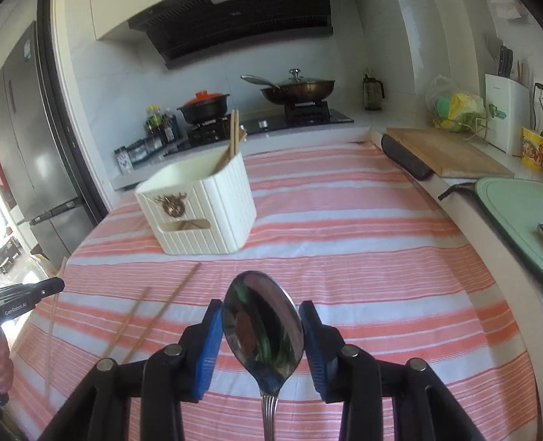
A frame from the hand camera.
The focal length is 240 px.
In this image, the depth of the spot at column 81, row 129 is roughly 65 centimetres.
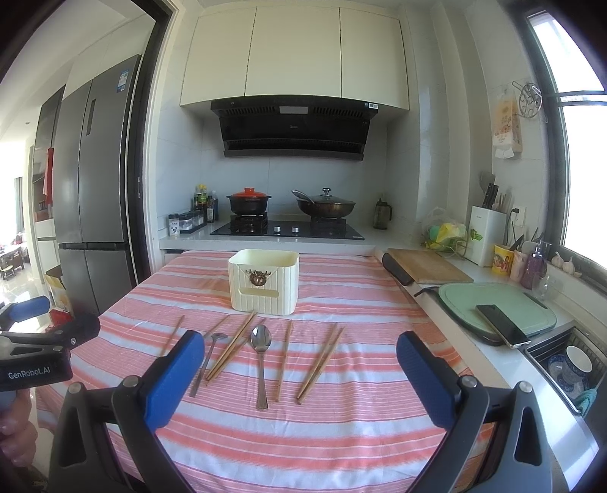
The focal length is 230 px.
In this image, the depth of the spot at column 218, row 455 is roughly 20 centimetres.
